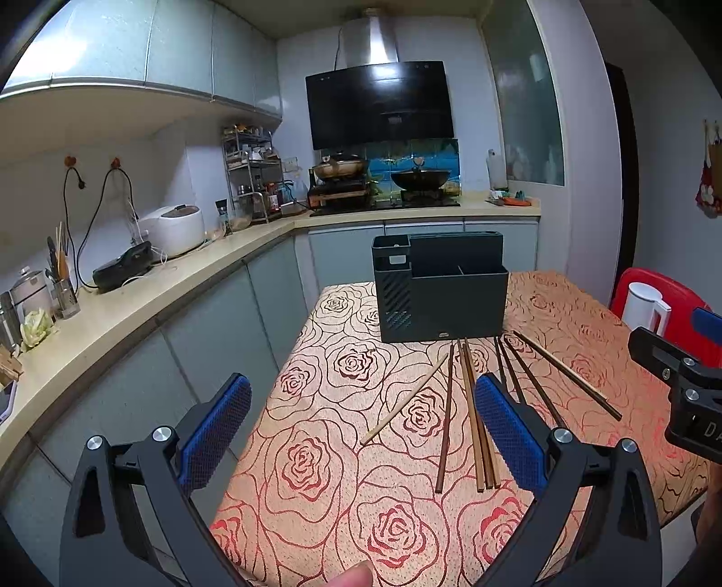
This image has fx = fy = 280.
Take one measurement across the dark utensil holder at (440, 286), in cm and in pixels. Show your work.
Physical size ≈ 17.0 cm
Opposite edges: (438, 234), (444, 339)
Size in pixels = √((444 - 438)² + (339 - 234)²) = 105 px
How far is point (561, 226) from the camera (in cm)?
88.8
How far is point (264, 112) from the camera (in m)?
1.321
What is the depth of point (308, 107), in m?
1.394
